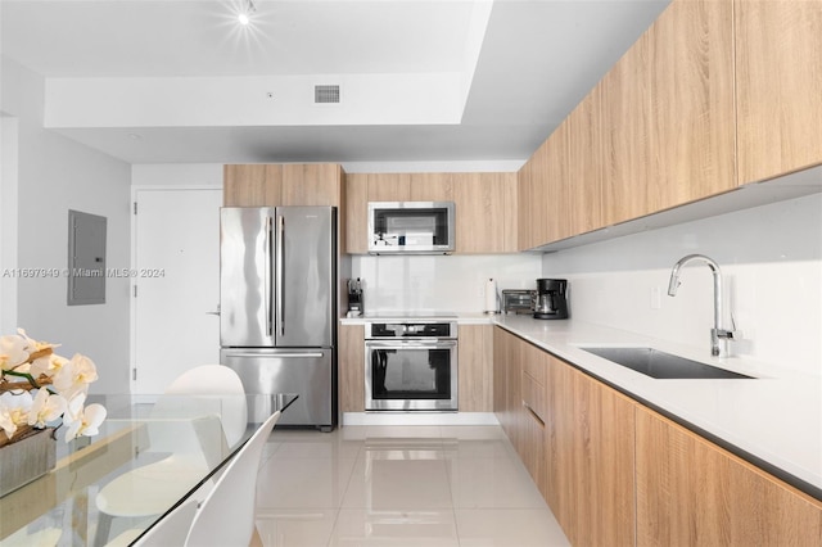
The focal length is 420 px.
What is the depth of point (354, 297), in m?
3.78
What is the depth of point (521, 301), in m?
3.75
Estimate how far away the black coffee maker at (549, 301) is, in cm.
318.9
